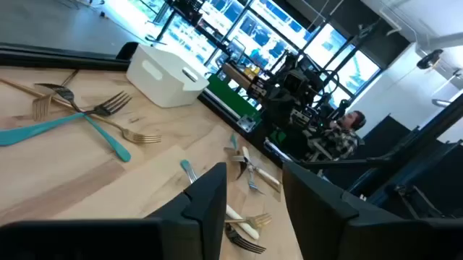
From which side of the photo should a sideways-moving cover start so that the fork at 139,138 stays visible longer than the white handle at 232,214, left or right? right
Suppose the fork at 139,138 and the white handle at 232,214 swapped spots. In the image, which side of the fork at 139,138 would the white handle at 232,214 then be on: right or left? left
